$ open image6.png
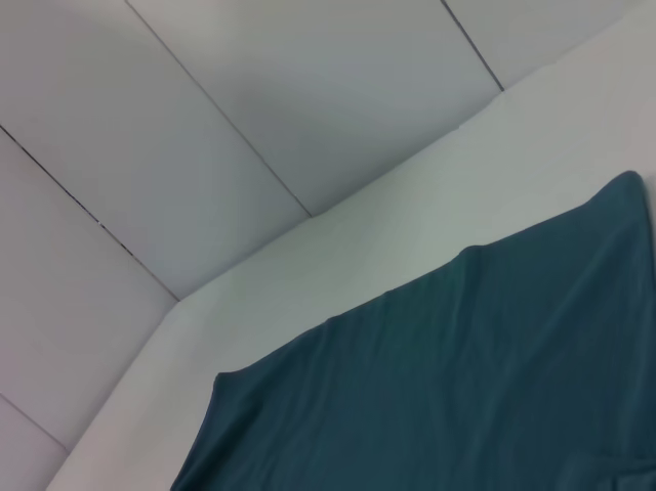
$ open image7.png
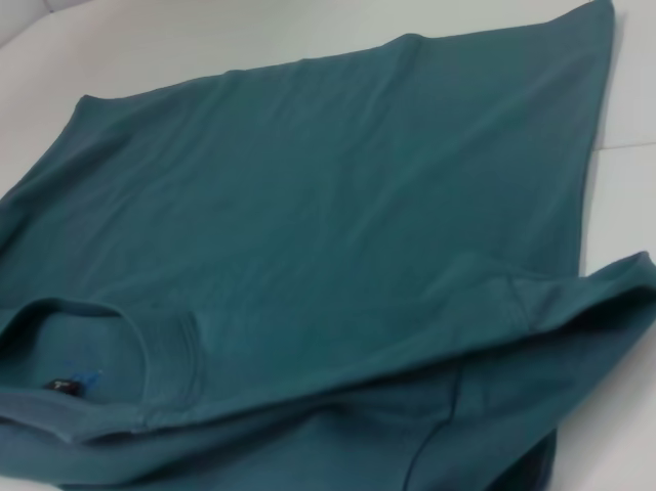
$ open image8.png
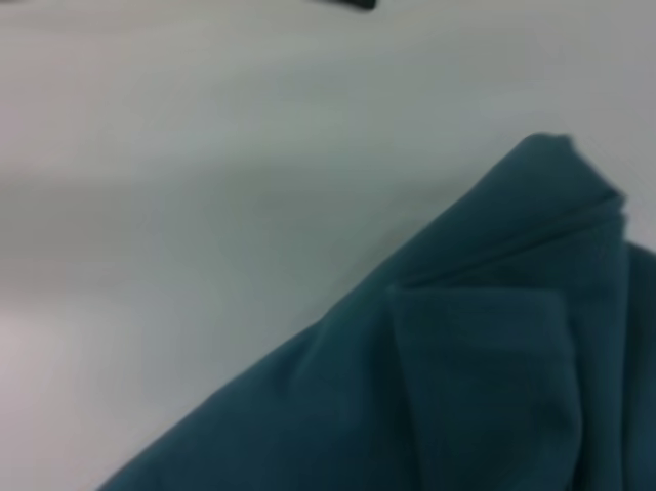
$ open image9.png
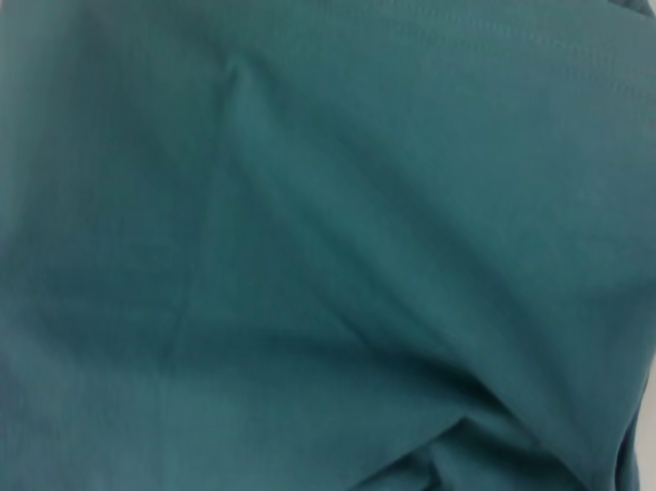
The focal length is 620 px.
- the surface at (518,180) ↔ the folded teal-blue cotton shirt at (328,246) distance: 6.5 cm
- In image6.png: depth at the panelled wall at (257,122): 102.2 cm
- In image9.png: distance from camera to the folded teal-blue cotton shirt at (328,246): 20.8 cm
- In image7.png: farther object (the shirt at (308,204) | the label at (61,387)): the shirt
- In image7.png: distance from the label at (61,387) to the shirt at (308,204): 17.9 cm
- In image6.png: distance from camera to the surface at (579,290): 44.1 cm
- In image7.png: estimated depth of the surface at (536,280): 28.4 cm
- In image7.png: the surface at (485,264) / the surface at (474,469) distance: 11.0 cm
